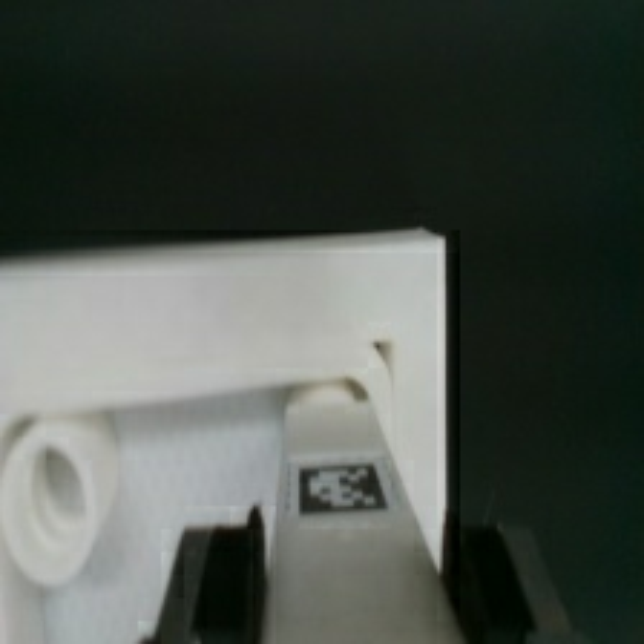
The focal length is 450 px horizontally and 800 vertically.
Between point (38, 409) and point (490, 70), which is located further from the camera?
point (490, 70)

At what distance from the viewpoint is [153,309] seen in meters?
0.17

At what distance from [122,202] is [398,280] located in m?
0.11

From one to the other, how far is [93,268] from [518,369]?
181 millimetres

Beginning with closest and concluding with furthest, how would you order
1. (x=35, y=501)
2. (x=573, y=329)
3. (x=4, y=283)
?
(x=4, y=283)
(x=35, y=501)
(x=573, y=329)

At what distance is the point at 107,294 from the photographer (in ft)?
0.54

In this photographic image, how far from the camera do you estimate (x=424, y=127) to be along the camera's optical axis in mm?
194

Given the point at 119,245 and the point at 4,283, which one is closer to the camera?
the point at 4,283

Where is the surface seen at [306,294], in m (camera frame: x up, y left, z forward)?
(0.005, 0.008, 0.169)

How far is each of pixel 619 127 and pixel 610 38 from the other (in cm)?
2.2

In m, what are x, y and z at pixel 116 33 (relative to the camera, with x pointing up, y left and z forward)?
(0.062, 0.081, 0.177)

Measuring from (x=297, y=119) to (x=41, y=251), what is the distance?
10.6 centimetres

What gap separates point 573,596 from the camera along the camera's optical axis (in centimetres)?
22.7

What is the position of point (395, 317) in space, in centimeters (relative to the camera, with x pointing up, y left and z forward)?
(0.0, -2.6, 17.3)

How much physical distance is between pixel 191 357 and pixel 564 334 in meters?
0.17

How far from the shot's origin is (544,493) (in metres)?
0.22

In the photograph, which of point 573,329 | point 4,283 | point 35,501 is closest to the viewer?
point 4,283

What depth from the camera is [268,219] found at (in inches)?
7.51

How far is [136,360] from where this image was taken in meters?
0.17

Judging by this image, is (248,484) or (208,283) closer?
(208,283)

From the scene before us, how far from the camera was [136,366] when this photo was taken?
170 mm

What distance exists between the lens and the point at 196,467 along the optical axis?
0.20 m
